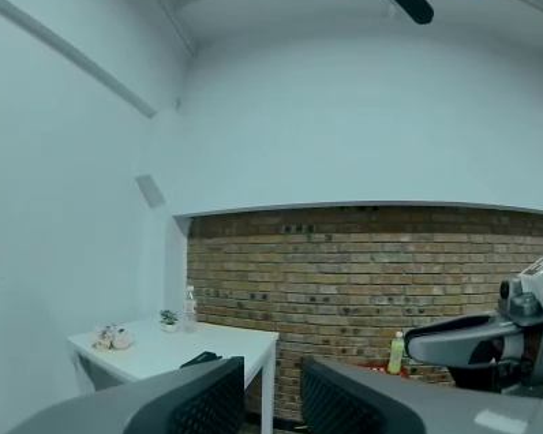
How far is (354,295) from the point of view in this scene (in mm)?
1016

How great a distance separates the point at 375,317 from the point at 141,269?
1424mm

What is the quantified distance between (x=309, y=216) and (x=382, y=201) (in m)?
0.411

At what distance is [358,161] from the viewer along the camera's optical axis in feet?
3.438

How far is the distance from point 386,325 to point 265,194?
985 mm

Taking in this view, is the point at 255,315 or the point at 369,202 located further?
the point at 255,315

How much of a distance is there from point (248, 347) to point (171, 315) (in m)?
0.463

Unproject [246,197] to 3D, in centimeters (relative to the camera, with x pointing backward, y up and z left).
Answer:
(-117.1, 11.3, 14.1)

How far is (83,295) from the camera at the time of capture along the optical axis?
752mm

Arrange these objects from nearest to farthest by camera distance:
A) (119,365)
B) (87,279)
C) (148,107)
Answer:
(119,365)
(87,279)
(148,107)

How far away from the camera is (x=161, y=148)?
126.6cm

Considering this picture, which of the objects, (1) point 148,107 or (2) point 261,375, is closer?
(2) point 261,375

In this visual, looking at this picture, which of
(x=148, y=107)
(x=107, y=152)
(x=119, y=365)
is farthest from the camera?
(x=148, y=107)

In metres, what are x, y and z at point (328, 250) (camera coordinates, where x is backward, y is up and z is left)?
(-1.118, -0.181, -0.318)

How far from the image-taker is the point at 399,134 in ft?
3.364

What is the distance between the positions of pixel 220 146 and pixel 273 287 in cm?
93.7

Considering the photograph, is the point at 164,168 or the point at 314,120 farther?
the point at 164,168

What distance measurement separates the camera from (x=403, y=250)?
1.006m

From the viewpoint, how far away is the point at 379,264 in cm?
102.3

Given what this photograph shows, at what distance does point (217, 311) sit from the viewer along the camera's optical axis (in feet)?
3.944

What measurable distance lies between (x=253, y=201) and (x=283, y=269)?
0.425 meters

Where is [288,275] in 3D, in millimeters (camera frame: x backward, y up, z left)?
(-1142, -330, -99)

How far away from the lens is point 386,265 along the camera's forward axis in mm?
1010
